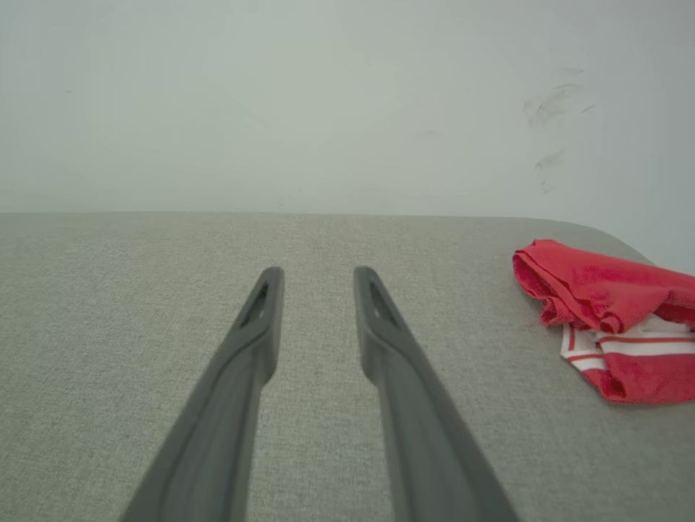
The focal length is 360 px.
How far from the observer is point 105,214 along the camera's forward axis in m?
0.50

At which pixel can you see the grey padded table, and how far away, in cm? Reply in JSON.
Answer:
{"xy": [71, 362], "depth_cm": 23.6}

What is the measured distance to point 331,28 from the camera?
1.759ft

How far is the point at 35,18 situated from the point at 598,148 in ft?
3.22

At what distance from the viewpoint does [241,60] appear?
0.56 meters

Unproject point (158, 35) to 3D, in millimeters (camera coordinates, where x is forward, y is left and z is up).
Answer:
(543, 311, 372)

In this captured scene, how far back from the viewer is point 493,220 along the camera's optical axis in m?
0.47

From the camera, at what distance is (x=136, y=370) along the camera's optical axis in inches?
9.18

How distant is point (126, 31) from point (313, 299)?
1.916 feet

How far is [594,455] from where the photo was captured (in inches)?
8.03

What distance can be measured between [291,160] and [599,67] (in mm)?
506

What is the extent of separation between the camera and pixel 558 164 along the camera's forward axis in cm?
62.7

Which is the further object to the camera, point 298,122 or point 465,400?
point 298,122

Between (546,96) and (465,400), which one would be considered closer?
(465,400)

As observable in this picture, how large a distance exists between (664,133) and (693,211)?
0.17 m

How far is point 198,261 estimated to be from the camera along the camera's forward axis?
0.36 m

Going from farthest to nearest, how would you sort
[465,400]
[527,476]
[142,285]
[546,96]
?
1. [546,96]
2. [142,285]
3. [465,400]
4. [527,476]

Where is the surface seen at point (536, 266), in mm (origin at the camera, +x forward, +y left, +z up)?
(301, -154, -4)
